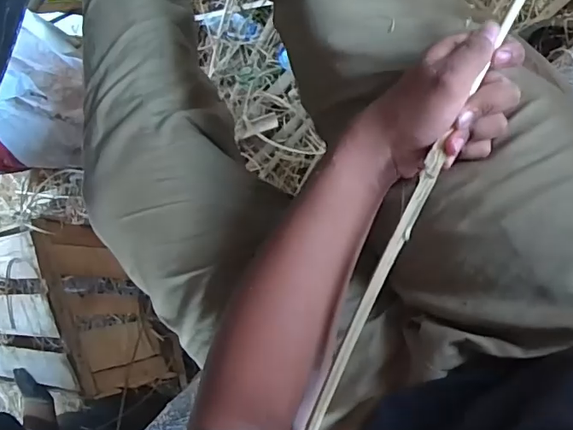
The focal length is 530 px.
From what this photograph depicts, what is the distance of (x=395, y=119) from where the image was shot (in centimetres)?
35.2

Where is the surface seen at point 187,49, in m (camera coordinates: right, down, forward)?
(-0.129, -0.183, 0.606)

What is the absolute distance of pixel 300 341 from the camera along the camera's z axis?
367 mm

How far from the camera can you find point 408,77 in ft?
1.146

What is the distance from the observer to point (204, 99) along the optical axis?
602 mm

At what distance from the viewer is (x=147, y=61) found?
1.790ft

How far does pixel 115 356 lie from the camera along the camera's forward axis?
1107mm

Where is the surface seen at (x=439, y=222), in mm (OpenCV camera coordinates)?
(114, 6, 384)

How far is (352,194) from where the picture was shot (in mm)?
372

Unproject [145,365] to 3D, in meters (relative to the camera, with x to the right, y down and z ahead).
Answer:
(-0.369, 0.358, 1.212)

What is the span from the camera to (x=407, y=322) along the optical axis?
42.4 cm

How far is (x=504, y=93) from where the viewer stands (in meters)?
0.343
